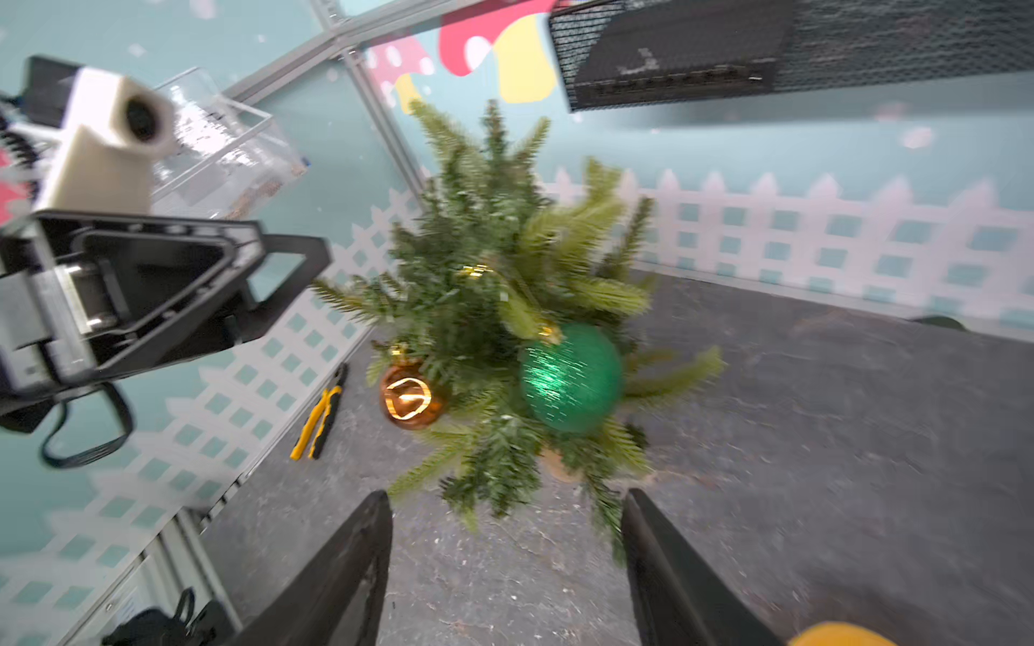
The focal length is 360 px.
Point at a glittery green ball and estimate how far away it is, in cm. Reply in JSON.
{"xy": [571, 377], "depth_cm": 19.1}
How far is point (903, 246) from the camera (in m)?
0.44
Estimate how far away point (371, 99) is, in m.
0.72
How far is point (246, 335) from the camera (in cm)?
21.1
